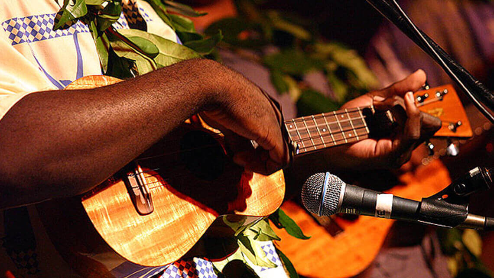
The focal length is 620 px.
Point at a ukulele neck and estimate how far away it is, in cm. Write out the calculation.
Location: (335, 127)
Opposite edges: (289, 137), (392, 117)
Size in the image = √((392 - 289)² + (137 - 117)²) = 105 px
True size ≈ 15.8 cm
Depth = focal length × true size / size in the image = 620 × 15.8 / 105 = 93.3 cm
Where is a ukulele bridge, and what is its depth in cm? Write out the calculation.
Location: (138, 190)
Opposite edges: (135, 163), (145, 214)
Size in the image = √((145 - 135)² + (214 - 163)²) = 52 px
True size ≈ 6.1 cm
Depth = focal length × true size / size in the image = 620 × 6.1 / 52 = 72.7 cm
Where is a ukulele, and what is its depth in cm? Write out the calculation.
Location: (201, 182)
Opposite edges: (53, 238), (391, 115)
Size in the image = √((391 - 53)² + (238 - 115)²) = 360 px
True size ≈ 45.1 cm
Depth = focal length × true size / size in the image = 620 × 45.1 / 360 = 77.7 cm
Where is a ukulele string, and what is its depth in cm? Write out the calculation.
Location: (290, 130)
Opposite edges: (134, 159), (441, 98)
Size in the image = √((441 - 134)² + (159 - 98)²) = 313 px
True size ≈ 45.4 cm
Depth = focal length × true size / size in the image = 620 × 45.4 / 313 = 89.9 cm
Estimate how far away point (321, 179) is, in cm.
66.3
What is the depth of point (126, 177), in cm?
72.3
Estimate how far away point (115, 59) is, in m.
0.814
